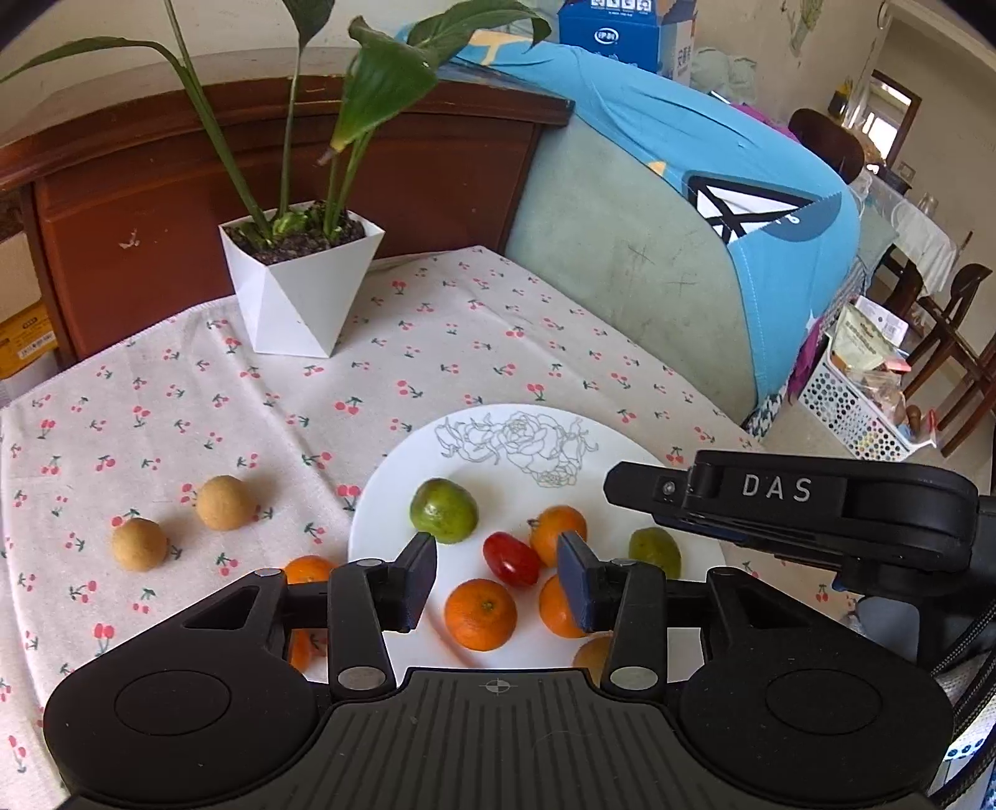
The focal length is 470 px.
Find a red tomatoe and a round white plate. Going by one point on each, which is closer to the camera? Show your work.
Red tomatoe: at (510, 558), depth ≈ 20.5 cm
Round white plate: at (523, 460), depth ≈ 26.9 cm
Comparison: 20.5 < 26.9
Answer: red tomatoe
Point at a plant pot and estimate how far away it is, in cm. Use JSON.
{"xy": [295, 304], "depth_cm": 24.9}
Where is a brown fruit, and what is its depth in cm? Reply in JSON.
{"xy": [226, 505], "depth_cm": 18.6}
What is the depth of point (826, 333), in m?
0.95
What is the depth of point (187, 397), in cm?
24.4
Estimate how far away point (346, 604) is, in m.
0.08
